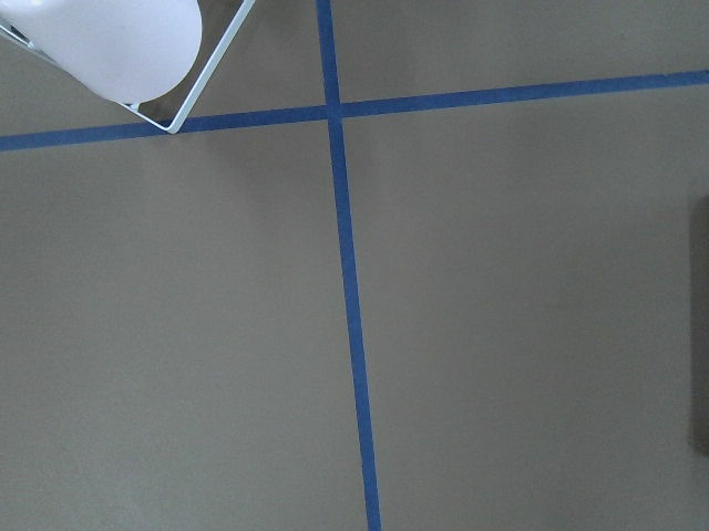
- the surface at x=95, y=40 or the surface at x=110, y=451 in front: the surface at x=95, y=40
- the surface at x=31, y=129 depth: 354 mm
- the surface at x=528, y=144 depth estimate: 362 mm
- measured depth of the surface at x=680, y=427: 384 mm
